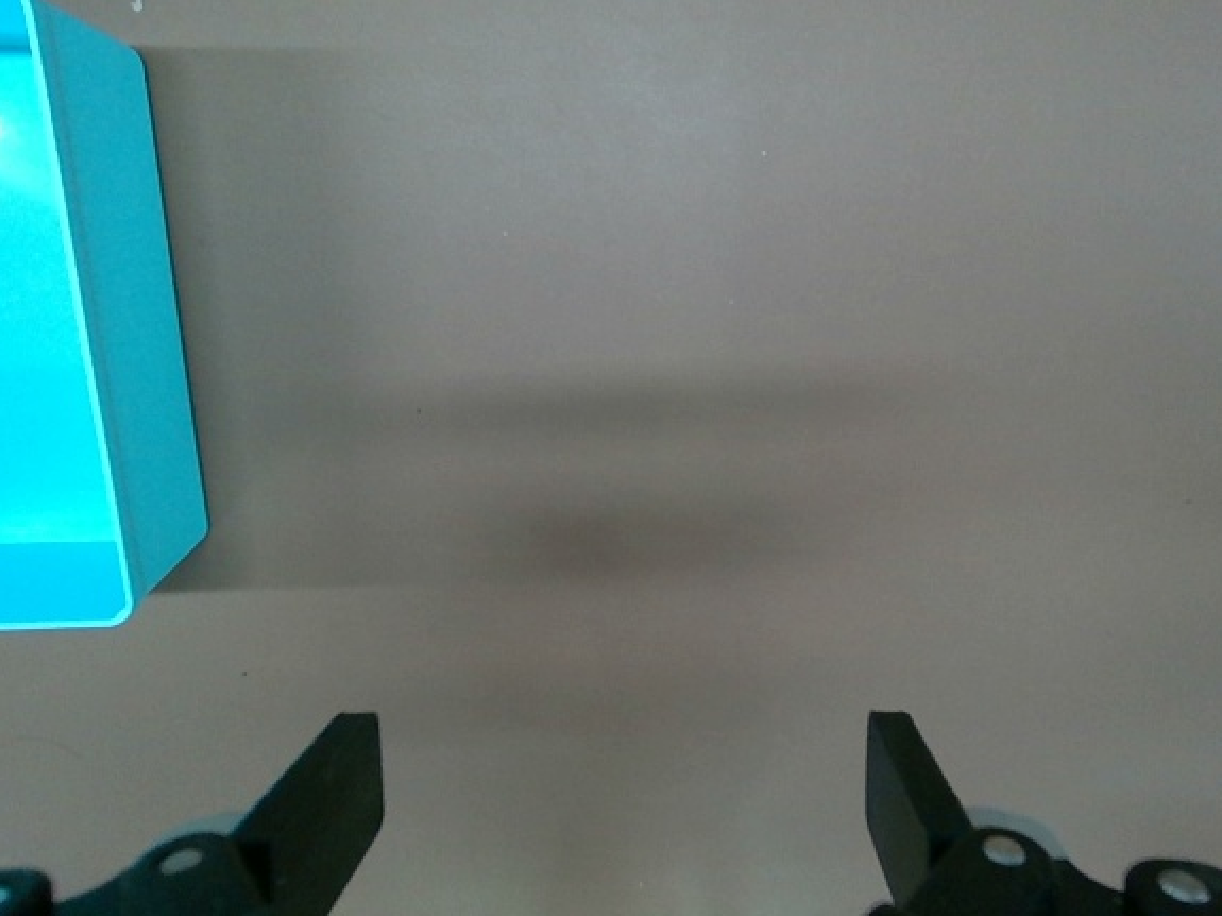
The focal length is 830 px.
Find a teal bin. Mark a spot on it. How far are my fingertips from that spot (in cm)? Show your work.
Where the fingertips would meet: pixel (626, 726), depth ≈ 16.4 cm
Teal bin: pixel (69, 506), depth ≈ 53.2 cm
Forward = object depth - fingertip depth = 53.2 - 16.4 = 36.8 cm
Right of the fingertips ≈ -38.7 cm
Down from the fingertips ≈ -0.2 cm
Straight-line distance = √(forward² + right² + down²) = √(36.8² + (-38.7)² + (-0.2)²) = 53.4 cm
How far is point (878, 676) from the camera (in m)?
0.588
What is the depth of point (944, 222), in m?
0.516
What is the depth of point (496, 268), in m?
0.511
